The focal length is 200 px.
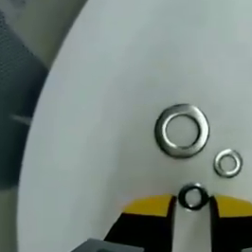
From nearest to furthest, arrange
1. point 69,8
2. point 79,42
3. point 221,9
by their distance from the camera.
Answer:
1. point 221,9
2. point 79,42
3. point 69,8

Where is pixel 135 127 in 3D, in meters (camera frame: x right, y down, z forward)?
(0.006, 0.001, 0.138)

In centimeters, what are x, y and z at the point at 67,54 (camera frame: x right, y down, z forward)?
(-5.6, -6.1, 16.9)

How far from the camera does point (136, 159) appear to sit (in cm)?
13.5

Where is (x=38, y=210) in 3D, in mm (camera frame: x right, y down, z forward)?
(-82, 73, 155)

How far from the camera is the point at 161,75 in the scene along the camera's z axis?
139 mm

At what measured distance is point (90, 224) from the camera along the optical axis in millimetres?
138

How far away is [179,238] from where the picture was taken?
0.386ft

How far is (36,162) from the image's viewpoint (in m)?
0.161

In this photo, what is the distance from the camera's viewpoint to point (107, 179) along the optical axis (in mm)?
139

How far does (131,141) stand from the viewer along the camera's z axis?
138 millimetres

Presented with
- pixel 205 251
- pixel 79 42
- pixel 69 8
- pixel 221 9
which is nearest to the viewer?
pixel 205 251

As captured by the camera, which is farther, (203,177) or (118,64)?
(118,64)

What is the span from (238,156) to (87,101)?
0.115 m

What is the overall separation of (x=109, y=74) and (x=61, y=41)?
75 mm

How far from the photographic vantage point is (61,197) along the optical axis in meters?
0.149

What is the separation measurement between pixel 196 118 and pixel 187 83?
0.026 meters

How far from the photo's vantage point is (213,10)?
0.443 feet

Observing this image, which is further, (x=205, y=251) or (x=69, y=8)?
(x=69, y=8)

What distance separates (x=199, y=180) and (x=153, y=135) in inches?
1.65

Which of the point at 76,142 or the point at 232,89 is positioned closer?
the point at 232,89

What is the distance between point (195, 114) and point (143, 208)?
0.227 ft

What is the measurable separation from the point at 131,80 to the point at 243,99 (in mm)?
82
